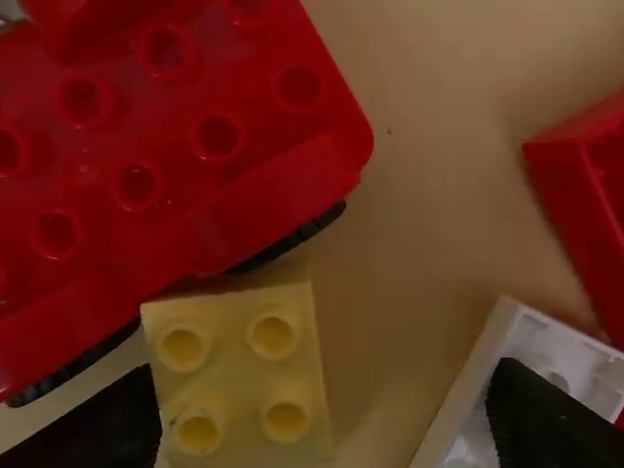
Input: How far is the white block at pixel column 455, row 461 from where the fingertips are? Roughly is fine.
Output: Estimated at 3 centimeters.
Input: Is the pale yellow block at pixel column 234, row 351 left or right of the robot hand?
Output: Left, I think.
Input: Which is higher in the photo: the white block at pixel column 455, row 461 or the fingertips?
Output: In the photo, the fingertips appear higher than the white block at pixel column 455, row 461.
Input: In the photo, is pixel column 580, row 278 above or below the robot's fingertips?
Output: Pixel column 580, row 278 appears above the robot's fingertips in the photo.
